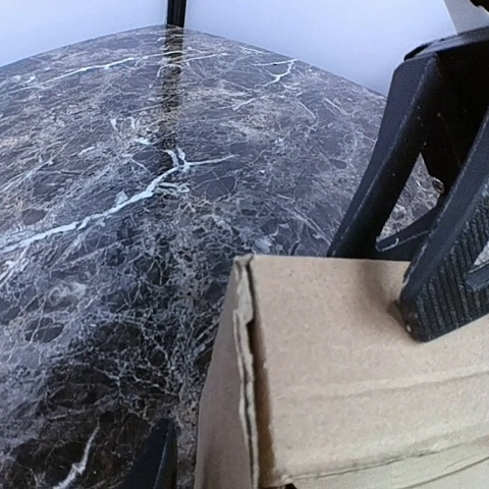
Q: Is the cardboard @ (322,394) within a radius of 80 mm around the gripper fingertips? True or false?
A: True
